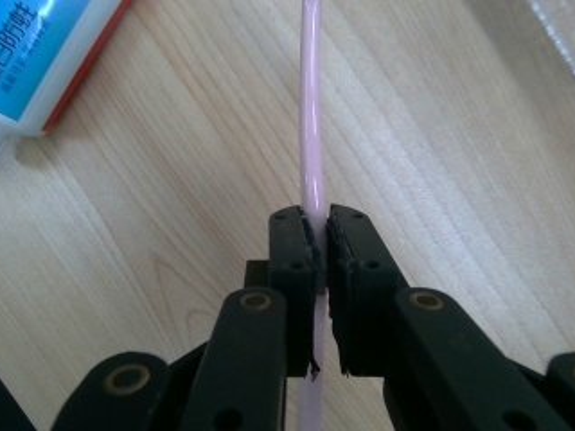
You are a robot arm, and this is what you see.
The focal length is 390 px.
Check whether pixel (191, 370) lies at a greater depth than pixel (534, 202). no
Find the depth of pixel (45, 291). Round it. ~18 cm
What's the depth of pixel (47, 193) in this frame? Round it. ~18 cm
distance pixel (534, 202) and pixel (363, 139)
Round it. ~8 cm
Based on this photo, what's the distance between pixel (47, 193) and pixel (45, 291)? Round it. ~5 cm
